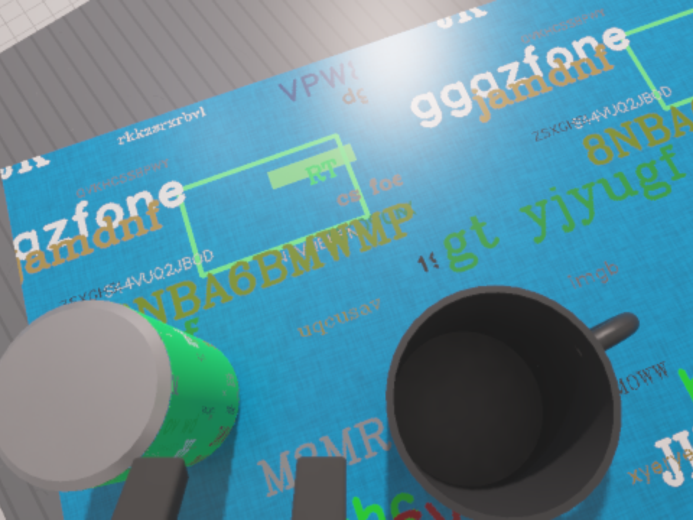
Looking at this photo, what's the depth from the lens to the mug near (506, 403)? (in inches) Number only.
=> 11.9
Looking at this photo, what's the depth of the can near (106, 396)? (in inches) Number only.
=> 8.4
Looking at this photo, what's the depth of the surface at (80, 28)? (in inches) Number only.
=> 16.0
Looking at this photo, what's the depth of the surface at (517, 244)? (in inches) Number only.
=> 13.0
